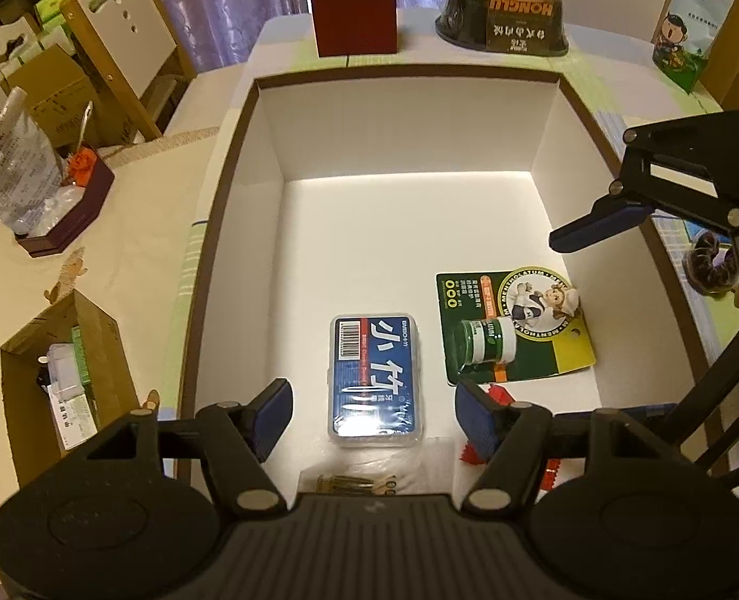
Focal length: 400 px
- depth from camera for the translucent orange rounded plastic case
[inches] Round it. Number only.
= Not in the image
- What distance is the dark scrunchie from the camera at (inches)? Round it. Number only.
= 10
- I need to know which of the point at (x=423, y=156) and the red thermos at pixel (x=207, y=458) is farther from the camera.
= Not in frame
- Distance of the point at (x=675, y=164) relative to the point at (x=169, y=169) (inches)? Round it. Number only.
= 35
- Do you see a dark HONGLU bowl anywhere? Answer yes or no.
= Yes
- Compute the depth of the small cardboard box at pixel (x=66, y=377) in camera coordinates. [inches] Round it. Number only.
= 20
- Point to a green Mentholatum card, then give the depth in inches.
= (x=532, y=366), 10 inches
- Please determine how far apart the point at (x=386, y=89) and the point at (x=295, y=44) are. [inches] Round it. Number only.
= 13
